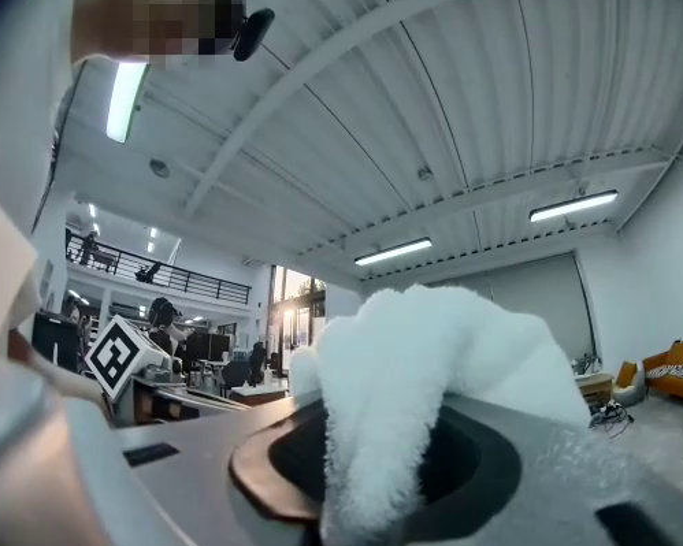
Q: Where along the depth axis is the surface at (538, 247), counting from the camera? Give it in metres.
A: About 2.7 meters.
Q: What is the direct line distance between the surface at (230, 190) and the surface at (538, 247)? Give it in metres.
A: About 4.7 meters.
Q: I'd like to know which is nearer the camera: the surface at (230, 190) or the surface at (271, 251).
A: That's the surface at (230, 190).
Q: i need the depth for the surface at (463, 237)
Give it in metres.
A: About 3.0 meters from the camera.
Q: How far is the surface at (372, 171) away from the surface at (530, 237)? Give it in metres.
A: My estimate is 3.2 meters.
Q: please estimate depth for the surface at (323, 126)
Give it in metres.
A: The depth is 1.5 meters.
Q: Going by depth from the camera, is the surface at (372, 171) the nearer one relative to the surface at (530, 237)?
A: Yep.
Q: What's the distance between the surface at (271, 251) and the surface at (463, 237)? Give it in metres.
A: Straight line: 3.1 meters.
